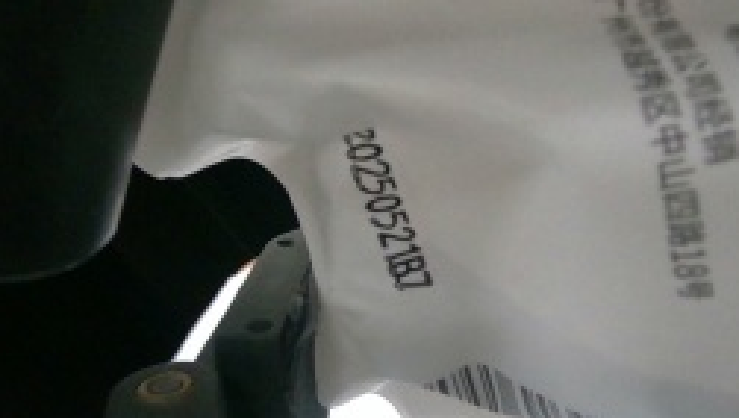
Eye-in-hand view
### Please determine how far apart the spot at (x=534, y=263) and the spot at (x=507, y=390) are. Use inches.
approx 0.7 inches

### depth of the spot at (x=263, y=392)
Use inches.
Roughly 3.1 inches.

### Can you tell how far the spot at (x=534, y=263) is from the camera in inches?
That's 2.4 inches.

### Give the depth of the spot at (x=413, y=236) relative to the camera. Use inches.
I'd say 2.6 inches.

### Between the spot at (x=263, y=392) and the spot at (x=454, y=313), what's the distance in inches?
Just about 1.1 inches.

### What's the distance between the spot at (x=395, y=316) and the spot at (x=481, y=175) in inches?
It's about 0.8 inches.

### How far off is the spot at (x=395, y=316) from whoever took this picture in inches?
About 2.8 inches from the camera.

### From the camera, how far is the spot at (x=454, y=313) in inches?
Roughly 2.7 inches.

